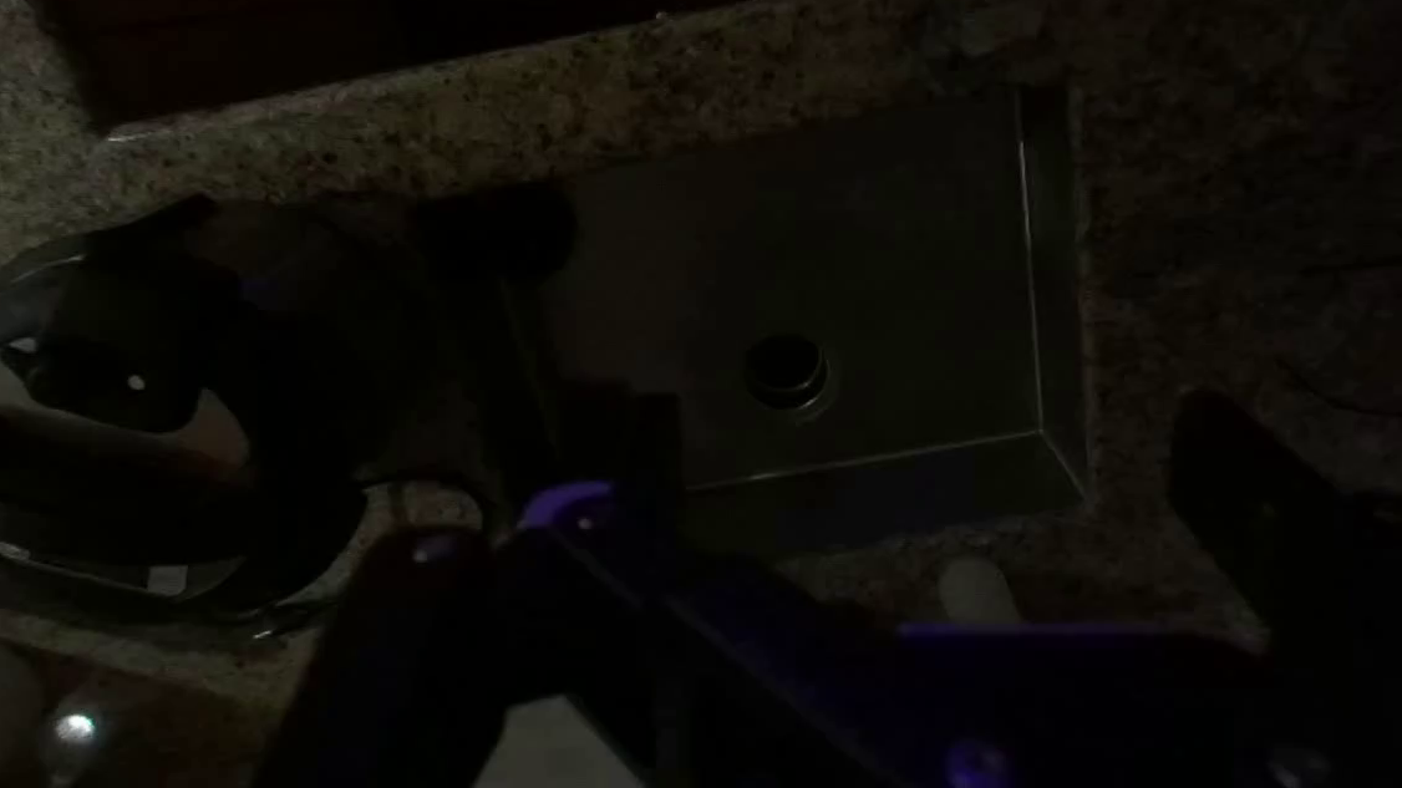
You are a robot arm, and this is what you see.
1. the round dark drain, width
about 86 mm
